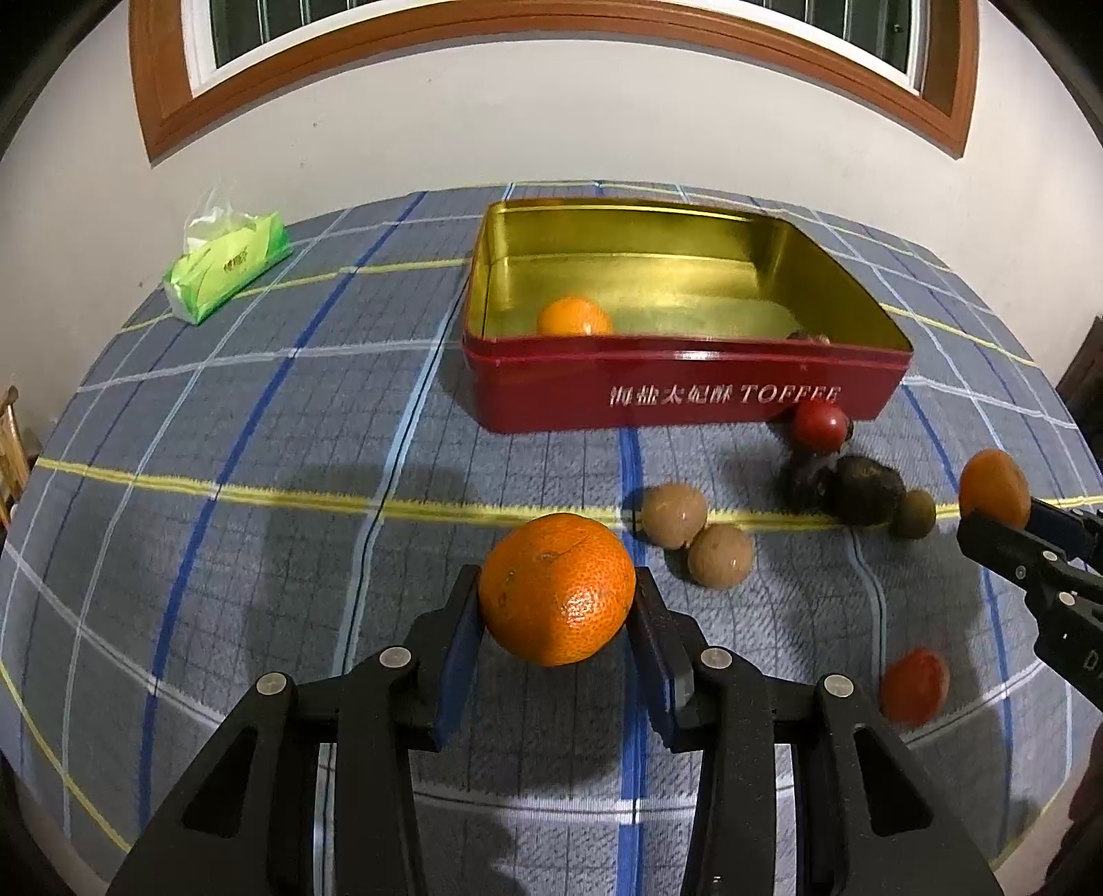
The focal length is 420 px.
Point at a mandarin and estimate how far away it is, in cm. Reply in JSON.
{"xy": [555, 590], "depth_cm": 9.4}
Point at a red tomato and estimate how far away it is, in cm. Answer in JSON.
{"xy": [817, 426], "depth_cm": 17.0}
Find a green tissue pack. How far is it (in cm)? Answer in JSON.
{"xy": [225, 266], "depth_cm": 28.3}
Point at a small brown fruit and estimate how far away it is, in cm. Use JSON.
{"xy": [914, 514], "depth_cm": 14.3}
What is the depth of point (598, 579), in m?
0.10
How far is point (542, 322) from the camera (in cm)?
20.1
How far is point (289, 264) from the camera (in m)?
0.34
